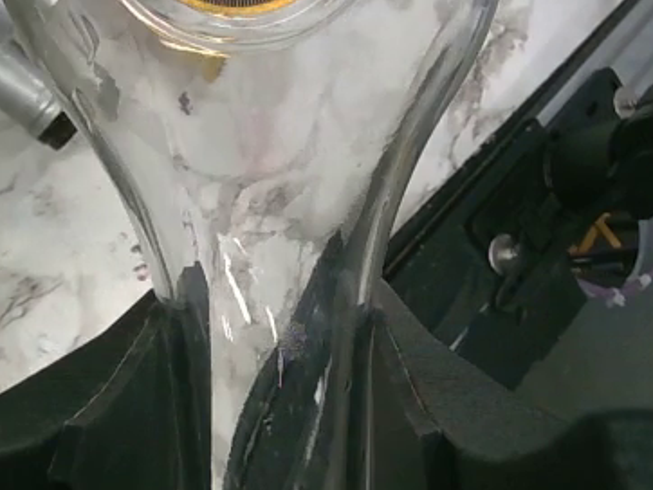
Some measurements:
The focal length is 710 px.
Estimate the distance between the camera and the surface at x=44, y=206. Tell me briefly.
The camera is 340 mm from the surface at x=44, y=206.
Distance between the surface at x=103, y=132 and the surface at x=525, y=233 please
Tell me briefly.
Somewhere around 426 mm.
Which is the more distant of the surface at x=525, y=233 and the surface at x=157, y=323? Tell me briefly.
The surface at x=525, y=233 is farther.
